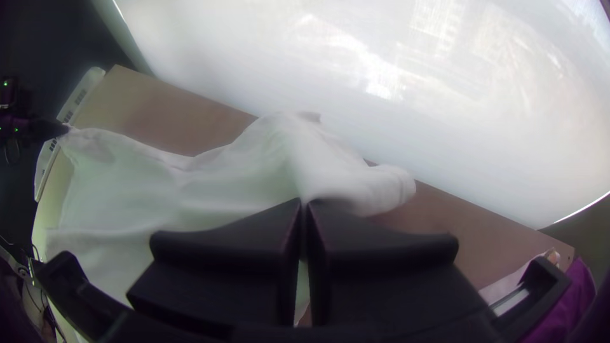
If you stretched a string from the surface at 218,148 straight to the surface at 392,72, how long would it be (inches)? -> I get 12.0 in.
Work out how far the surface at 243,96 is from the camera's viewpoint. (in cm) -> 66.1 cm from the camera.
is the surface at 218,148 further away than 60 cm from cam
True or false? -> false
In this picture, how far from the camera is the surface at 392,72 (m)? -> Roughly 0.348 m.
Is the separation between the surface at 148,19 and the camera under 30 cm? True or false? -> false
